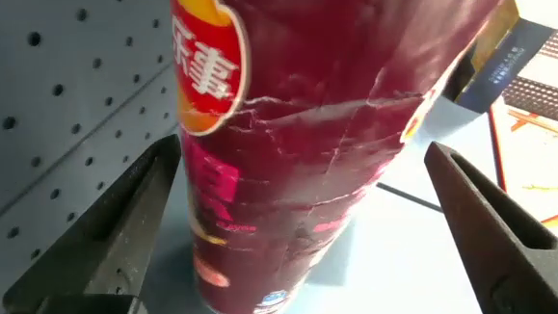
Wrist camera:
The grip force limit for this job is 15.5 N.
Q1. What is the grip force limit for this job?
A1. The grip force limit is 15.5 N.

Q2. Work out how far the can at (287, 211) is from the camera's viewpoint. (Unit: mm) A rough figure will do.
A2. I'd say 93 mm.

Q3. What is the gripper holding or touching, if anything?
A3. Nothing; its fingers are open around a dark red package

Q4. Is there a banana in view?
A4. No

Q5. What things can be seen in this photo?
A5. Dark red package, gripper fingers, perforated panel, dark box-like item, white surface

